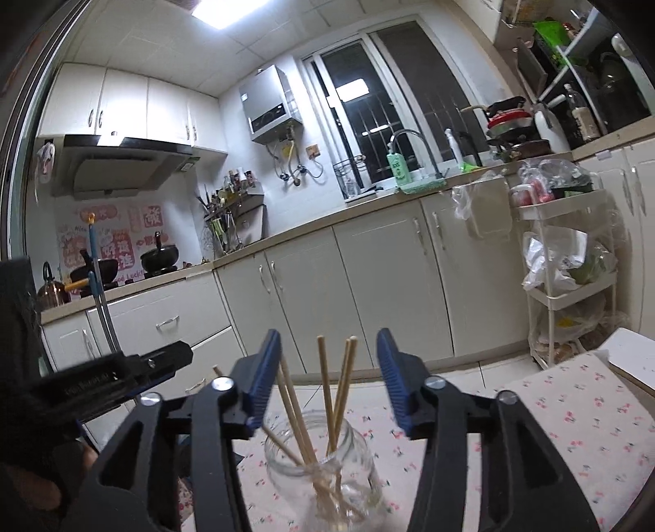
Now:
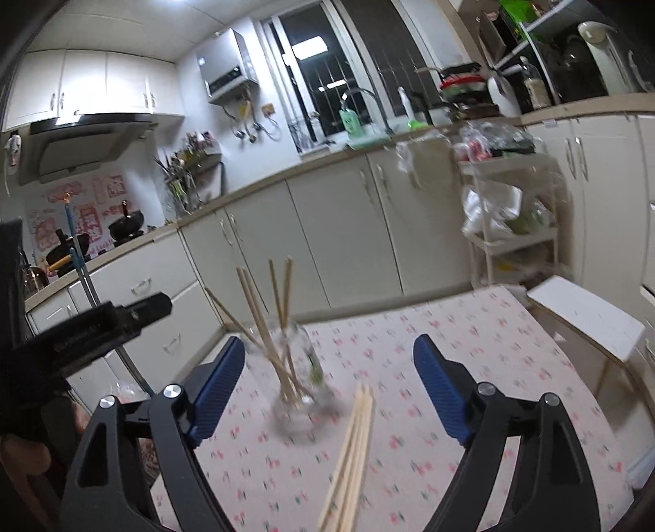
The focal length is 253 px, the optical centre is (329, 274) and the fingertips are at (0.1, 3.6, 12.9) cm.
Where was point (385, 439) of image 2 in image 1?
out of view
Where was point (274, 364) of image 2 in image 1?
[316, 484]
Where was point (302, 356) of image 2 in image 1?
[356, 471]
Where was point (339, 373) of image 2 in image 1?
[398, 479]
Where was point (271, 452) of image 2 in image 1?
out of view
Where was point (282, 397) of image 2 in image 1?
[319, 510]
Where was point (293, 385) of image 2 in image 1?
[336, 501]
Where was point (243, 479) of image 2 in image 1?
out of view
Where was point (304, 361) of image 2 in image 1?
[358, 476]
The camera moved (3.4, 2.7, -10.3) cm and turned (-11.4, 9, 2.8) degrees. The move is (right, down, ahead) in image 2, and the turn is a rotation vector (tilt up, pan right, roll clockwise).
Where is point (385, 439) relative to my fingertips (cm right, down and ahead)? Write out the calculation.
Match in image 1: out of view, so can't triangulate
Depth ≈ 21.5 cm
Right of the camera ≈ 5.8 cm
Down from the camera ≈ 17.1 cm
Offset = (right, down, depth) − fingertips = (5.8, 17.1, 21.5) − (0.1, 3.6, 12.9) = (5.7, 13.5, 8.6) cm
Between the fingers? no
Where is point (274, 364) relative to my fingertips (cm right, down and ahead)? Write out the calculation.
Match in image 1: (316, 484)
Lens distortion: too large to triangulate
Depth ≈ 24.9 cm
Right of the camera ≈ -5.7 cm
Down from the camera ≈ 9.4 cm
Offset = (right, down, depth) − fingertips = (-5.7, 9.4, 24.9) − (0.1, 3.6, 12.9) = (-5.8, 5.8, 12.0) cm
Between the fingers? no
